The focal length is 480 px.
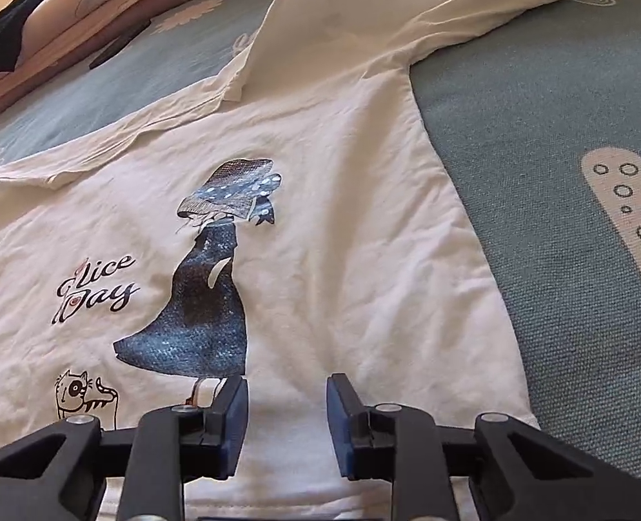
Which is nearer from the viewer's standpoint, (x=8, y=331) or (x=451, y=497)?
(x=451, y=497)

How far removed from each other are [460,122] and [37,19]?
1098 millimetres

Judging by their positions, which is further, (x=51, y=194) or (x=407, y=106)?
(x=51, y=194)

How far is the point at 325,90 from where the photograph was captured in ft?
0.988

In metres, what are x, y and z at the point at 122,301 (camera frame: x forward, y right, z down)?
(0.239, -0.105, 0.021)

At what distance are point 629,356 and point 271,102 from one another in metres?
0.282

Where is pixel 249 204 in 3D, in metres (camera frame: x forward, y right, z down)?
(0.256, -0.038, -0.030)

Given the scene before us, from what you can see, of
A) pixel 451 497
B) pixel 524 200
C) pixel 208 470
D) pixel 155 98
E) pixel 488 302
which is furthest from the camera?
pixel 155 98

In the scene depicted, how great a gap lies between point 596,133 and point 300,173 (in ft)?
0.519

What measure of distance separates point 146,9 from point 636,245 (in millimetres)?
1062

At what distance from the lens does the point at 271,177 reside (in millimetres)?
266

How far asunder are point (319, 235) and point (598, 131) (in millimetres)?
149

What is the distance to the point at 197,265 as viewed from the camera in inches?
9.32

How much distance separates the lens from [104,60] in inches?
31.26

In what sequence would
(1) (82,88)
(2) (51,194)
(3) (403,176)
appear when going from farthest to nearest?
(1) (82,88) > (2) (51,194) > (3) (403,176)

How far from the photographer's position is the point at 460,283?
0.172m

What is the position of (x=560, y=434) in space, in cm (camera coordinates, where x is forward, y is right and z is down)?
(12.6, 7.4, 5.2)

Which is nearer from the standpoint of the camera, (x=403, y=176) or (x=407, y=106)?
(x=403, y=176)

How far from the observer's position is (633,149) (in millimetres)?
187

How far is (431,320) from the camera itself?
0.547ft

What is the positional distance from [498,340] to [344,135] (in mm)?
153

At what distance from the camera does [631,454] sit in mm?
113

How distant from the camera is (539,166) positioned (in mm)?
202
